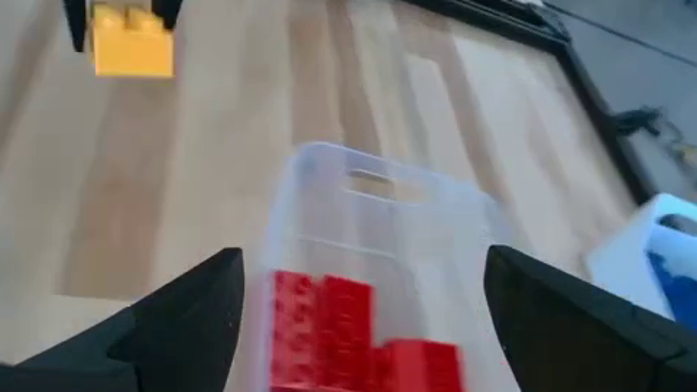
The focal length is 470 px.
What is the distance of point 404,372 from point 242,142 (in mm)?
189

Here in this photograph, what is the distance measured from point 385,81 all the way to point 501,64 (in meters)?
0.206

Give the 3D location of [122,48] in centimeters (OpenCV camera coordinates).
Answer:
(-9.9, -6.4, 19.6)

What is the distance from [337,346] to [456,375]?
7.4 cm

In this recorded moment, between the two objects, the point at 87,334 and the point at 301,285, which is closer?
the point at 87,334

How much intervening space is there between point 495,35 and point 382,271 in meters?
0.431

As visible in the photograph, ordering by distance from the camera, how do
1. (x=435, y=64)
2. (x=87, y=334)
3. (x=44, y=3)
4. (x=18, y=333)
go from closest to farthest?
(x=87, y=334) < (x=18, y=333) < (x=44, y=3) < (x=435, y=64)

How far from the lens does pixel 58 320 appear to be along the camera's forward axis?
8.72 inches

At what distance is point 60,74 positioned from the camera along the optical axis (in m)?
0.297

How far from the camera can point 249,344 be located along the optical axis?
0.258 meters

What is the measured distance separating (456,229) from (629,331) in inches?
12.60

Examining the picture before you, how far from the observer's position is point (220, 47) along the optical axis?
38.0 centimetres

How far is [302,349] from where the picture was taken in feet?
0.795

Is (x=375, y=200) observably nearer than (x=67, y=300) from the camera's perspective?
No

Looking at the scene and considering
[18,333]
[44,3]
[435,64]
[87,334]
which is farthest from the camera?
[435,64]

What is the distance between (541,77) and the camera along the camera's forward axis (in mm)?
614

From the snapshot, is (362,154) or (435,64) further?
(435,64)

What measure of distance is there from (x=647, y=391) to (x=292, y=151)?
0.307 m

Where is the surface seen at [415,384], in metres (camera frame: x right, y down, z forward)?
(0.035, 0.099, 0.250)

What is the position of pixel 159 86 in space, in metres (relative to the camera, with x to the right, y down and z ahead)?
(-0.137, -0.080, 0.329)

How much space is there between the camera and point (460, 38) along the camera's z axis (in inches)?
22.66

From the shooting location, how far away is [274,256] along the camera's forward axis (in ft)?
0.972

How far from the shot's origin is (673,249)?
0.443 meters
